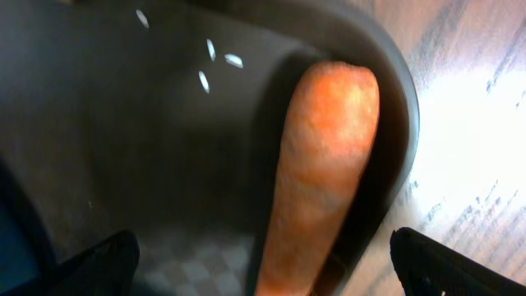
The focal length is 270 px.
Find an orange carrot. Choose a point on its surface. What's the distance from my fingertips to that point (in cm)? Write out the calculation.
Where the fingertips would meet: pixel (262, 243), depth ≈ 9.5 cm
Orange carrot: pixel (324, 164), depth ≈ 8.0 cm
Ahead = object depth - fingertip depth = 8.0 - 9.5 = -1.5 cm
Right of the fingertips ≈ 1.9 cm
Down from the fingertips ≈ -2.9 cm
Straight-line distance = √(ahead² + right² + down²) = √((-1.5)² + 1.9² + (-2.9)²) = 3.8 cm
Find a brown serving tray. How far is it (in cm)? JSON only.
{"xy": [401, 123], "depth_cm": 9.9}
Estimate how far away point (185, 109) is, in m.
0.113
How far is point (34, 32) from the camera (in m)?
0.115
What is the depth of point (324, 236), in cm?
9.0
